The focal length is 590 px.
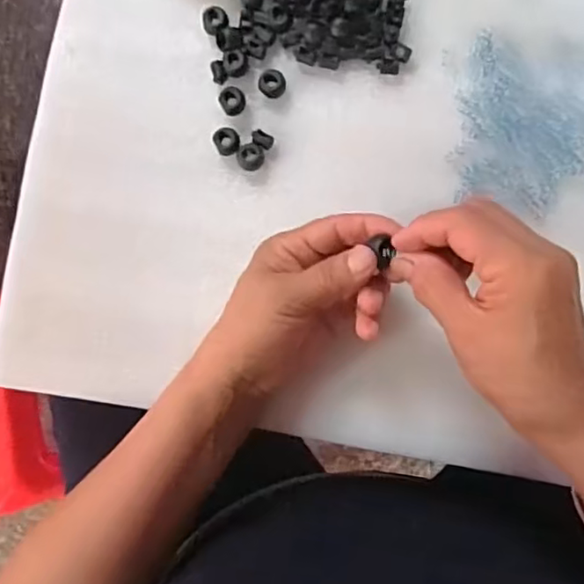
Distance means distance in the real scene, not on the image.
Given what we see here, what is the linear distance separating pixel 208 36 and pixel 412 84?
0.138 m

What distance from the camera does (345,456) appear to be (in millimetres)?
869

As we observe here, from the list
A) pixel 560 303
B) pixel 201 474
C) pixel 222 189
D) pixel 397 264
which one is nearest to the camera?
pixel 560 303

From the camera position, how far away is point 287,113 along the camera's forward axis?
1.294 feet

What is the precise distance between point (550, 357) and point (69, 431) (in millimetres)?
366

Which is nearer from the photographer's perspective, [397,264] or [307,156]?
[397,264]

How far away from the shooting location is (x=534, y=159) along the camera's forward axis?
370 mm

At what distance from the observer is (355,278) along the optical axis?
1.050 feet

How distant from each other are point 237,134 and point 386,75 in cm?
10.5

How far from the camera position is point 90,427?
18.52 inches

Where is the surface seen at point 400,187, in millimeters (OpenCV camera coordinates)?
(71, -68, 387)

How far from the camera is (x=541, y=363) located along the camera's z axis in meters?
0.258

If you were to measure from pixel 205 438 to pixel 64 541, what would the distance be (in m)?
0.101

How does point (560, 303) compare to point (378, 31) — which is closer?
point (560, 303)

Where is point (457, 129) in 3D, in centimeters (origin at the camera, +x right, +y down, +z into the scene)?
(10.6, -10.4, 38.0)

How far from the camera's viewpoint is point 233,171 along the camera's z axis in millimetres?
393

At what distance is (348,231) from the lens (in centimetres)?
33.1

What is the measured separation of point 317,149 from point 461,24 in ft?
0.403

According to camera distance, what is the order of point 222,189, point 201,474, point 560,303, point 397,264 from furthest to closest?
point 222,189
point 201,474
point 397,264
point 560,303

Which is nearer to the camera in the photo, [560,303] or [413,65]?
[560,303]

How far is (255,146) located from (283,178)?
0.089ft

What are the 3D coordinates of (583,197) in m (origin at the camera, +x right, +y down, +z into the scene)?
(0.181, -0.059, 0.366)

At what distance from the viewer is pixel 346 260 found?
32.0cm
